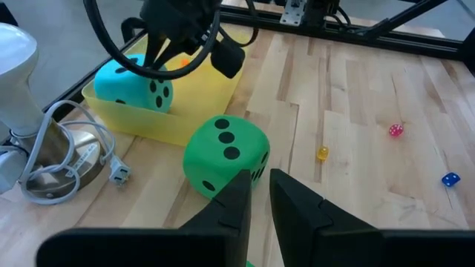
- How far the fingers are from the tiny purple die at pixel (450, 179), in inches?
= 13.5
- How far the fingers are from the teal die at pixel (122, 87), in inches?
= 10.4
